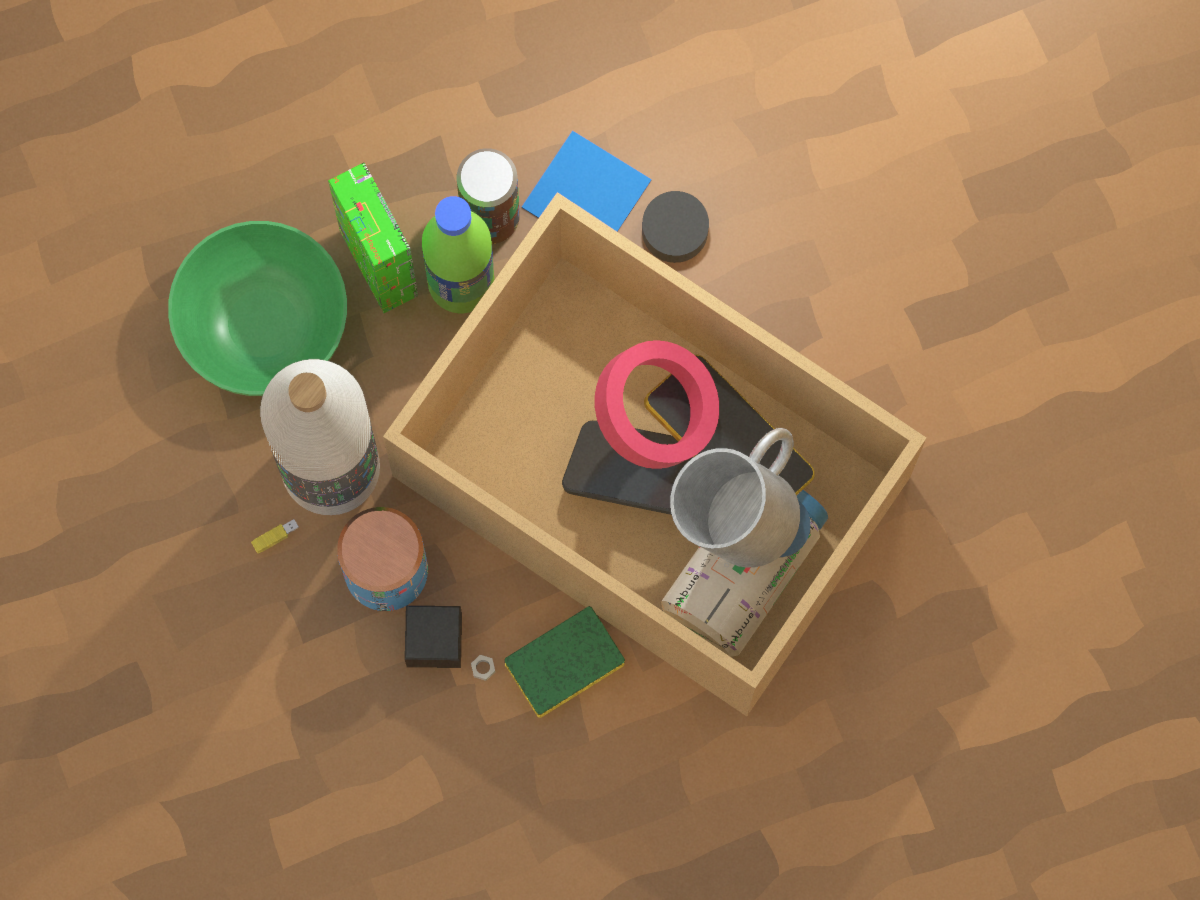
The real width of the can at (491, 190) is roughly 0.05 metres.
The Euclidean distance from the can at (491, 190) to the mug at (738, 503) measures 0.35 metres.
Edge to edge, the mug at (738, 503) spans 0.11 metres.
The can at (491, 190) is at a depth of 3.44 metres.
